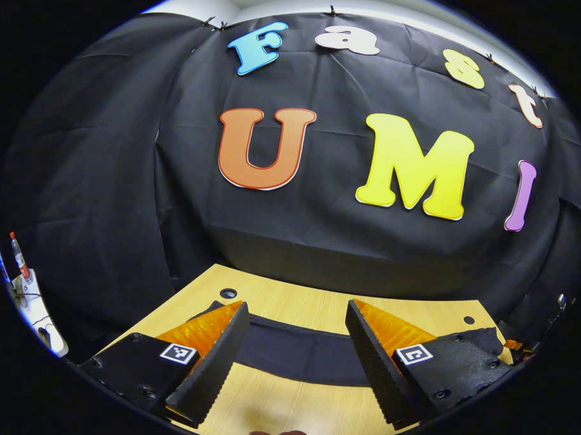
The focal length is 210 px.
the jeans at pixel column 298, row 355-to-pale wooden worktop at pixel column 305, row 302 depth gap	8.3 inches
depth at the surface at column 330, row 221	22.1 inches
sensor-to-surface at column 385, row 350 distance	2.7 inches
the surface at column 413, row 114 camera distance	16.4 inches
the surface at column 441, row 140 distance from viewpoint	16.2 inches
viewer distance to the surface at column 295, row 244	23.6 inches
